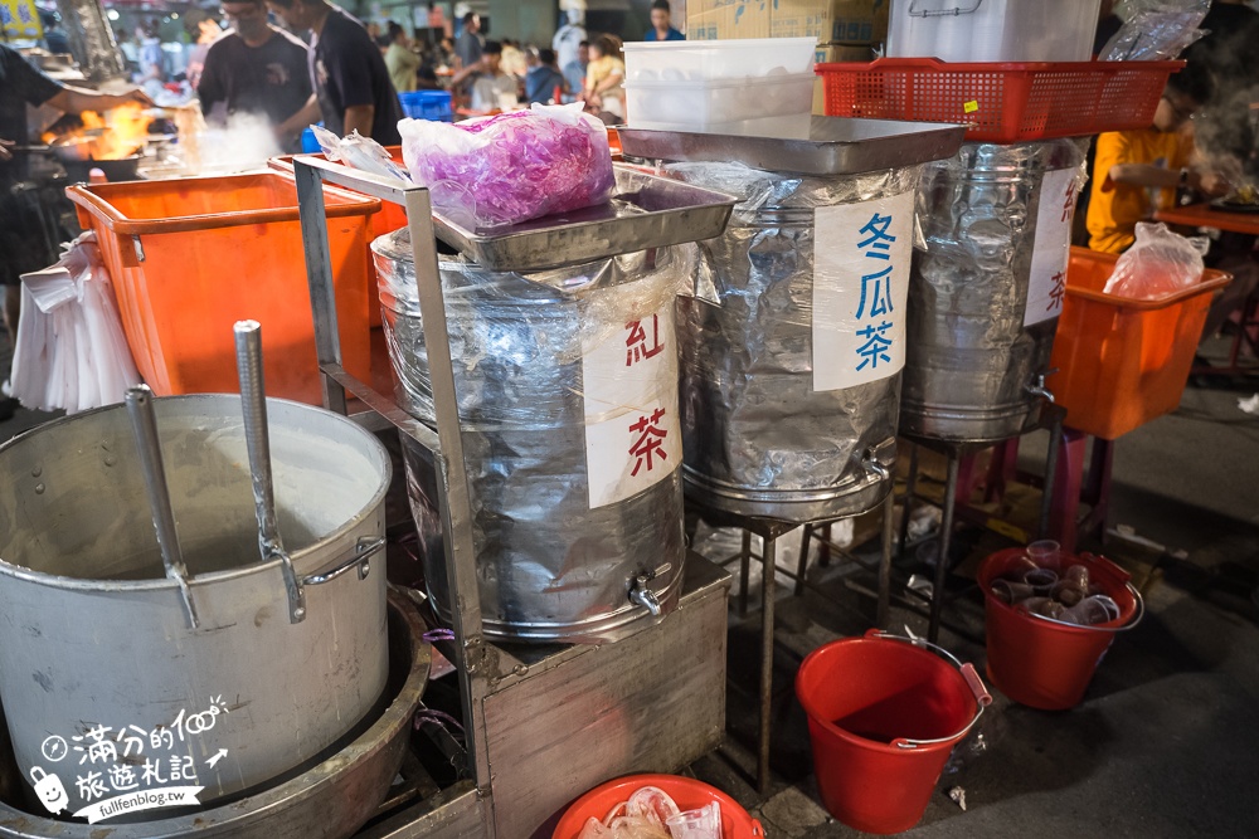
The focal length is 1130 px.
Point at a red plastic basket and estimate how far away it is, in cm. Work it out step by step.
Location: (1001, 96)
Edges: (825, 91), (1157, 98)
Apparent span = √((1157 - 825)² + (98 - 91)²) = 332 px
Real span ≈ 59.2 cm
Distance = focal length × real span / apparent span = 1130 × 59.2 / 332 = 201.5 cm
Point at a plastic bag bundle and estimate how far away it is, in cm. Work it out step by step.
Location: (511, 164)
Edges: (408, 166), (609, 161)
Apparent span = √((609 - 408)² + (166 - 161)²) = 201 px
Real span ≈ 25.9 cm
Distance = focal length × real span / apparent span = 1130 × 25.9 / 201 = 145.6 cm
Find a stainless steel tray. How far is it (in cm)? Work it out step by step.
Location: (810, 150)
Edges: (623, 147), (961, 142)
Apparent span = √((961 - 623)² + (147 - 142)²) = 338 px
Real span ≈ 50.2 cm
Distance = focal length × real span / apparent span = 1130 × 50.2 / 338 = 167.8 cm
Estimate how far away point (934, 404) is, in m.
2.160
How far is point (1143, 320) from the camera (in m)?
2.358
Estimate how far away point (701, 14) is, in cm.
252.0
